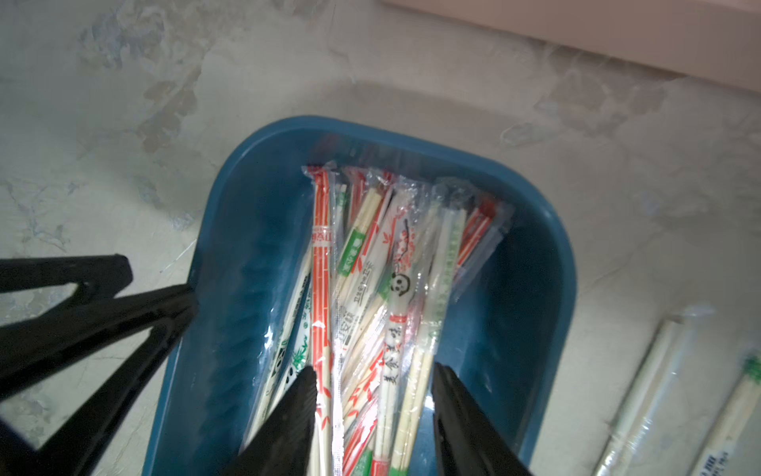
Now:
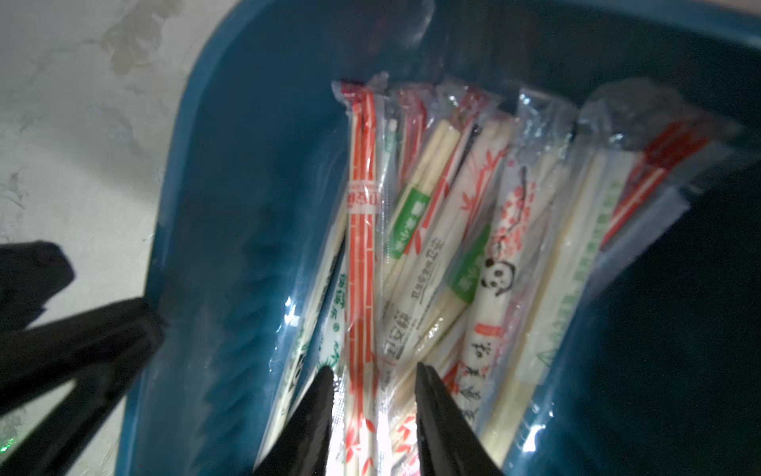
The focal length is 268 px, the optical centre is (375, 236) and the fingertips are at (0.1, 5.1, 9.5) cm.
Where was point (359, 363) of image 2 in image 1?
[320, 349]
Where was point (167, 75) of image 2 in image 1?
[184, 153]
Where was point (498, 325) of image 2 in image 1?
[403, 315]
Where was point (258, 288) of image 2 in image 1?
[250, 300]
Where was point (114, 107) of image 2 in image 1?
[143, 175]
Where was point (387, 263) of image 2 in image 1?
[339, 279]
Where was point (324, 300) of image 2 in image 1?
[299, 308]
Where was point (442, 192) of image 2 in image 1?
[374, 231]
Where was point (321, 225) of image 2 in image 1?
[297, 254]
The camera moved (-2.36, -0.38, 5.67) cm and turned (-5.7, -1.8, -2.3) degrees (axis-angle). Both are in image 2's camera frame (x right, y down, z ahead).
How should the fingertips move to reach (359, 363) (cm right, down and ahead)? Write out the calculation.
Same point in image 1: (320, 349)
Lens distortion: small
Without the rotation = (320, 349) rotated by (5.7, 1.8, 2.3) degrees = (327, 316)
Parallax in y = 316 − 363 = -47 px
Pixels from centre = 316 − 236 = 80 px
Depth = (focal length × move down − pixels from centre × move ahead) ÷ parallax = (268 × (-0.38) − 80 × 5.67) ÷ (-47) = (-101.84 − 453.6) ÷ (-47) = -555.44 ÷ (-47) = 11.8 cm
Right of the camera ≈ -0.7 cm
Down from the camera ≈ 5.2 cm
Offset = (right, down, depth) − fingertips = (-0.7, 5.2, 11.8) − (0.1, 5.1, 9.5) = (-0.8, 0.1, 2.3) cm
Between the fingers? no
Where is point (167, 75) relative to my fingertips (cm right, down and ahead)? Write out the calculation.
Same point in image 1: (184, 153)
Lens distortion: small
Without the rotation = (184, 153) rotated by (5.7, 1.8, 2.3) degrees = (194, 117)
Parallax in y = 117 − 75 = 42 px
Pixels from centre = 117 − 236 = -119 px
Depth = (focal length × move down − pixels from centre × move ahead) ÷ parallax = (268 × (-0.38) − (-119) × 5.67) ÷ 42 = (-101.84 − (-674.73)) ÷ 42 = 572.89 ÷ 42 = 13.6 cm
Right of the camera ≈ -10.6 cm
Down from the camera ≈ -7.6 cm
Offset = (right, down, depth) − fingertips = (-10.6, -7.6, 13.6) − (0.1, 5.1, 9.5) = (-10.7, -12.7, 4.1) cm
Between the fingers? no
